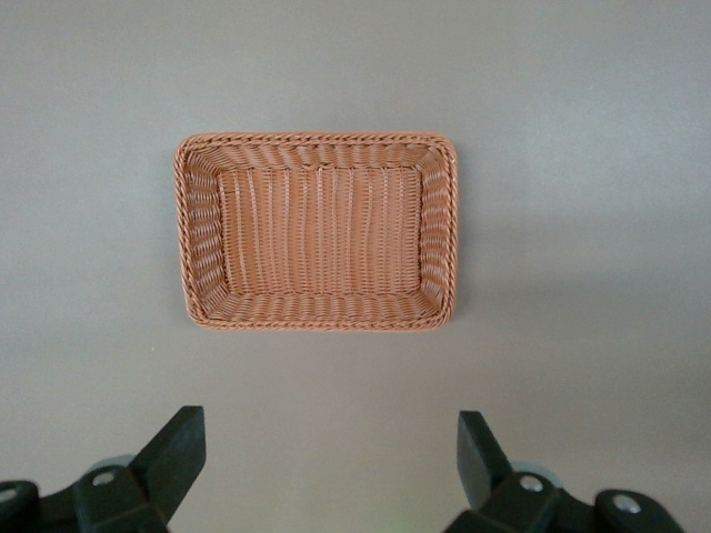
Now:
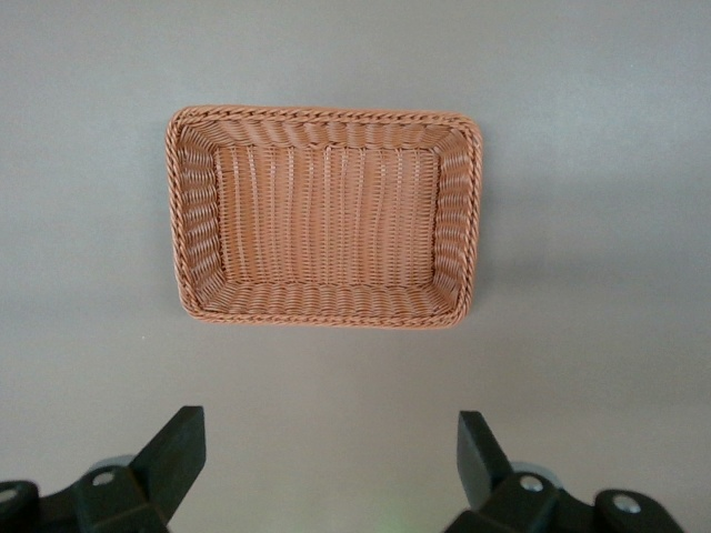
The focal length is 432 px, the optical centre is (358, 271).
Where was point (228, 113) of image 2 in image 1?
[229, 140]
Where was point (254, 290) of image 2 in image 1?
[255, 300]
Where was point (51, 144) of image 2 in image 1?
[72, 173]
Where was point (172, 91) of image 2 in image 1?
[180, 123]
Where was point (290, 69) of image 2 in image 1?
[284, 100]
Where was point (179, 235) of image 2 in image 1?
[186, 250]
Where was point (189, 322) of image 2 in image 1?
[194, 332]
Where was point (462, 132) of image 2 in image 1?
[439, 150]
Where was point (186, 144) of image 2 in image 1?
[192, 168]
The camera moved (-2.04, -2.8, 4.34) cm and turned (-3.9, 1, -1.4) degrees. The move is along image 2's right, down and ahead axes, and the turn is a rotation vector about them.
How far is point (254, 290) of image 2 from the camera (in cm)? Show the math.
In image 1: (255, 300)
Lens distortion: small
Corrected for the turn = (255, 300) rotated by (3.9, -1, 1.4) degrees = (247, 268)
Parallax in y = 268 - 290 = -22 px
Pixels from centre = 268 - 271 = -3 px
Depth = (focal length * move down - pixels from centre * move ahead) / parallax = (432 * (-2.8) - (-3) * 4.34) / (-22) = (-1209.6 - (-13.02)) / (-22) = -1196.58 / (-22) = 54.4 cm
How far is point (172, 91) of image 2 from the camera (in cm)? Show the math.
In image 1: (180, 123)
Lens distortion: small
Corrected for the turn = (180, 123) rotated by (3.9, -1, 1.4) degrees = (170, 83)
Parallax in y = 83 - 91 = -8 px, too small to triangulate
Depth ~ 50.6 cm
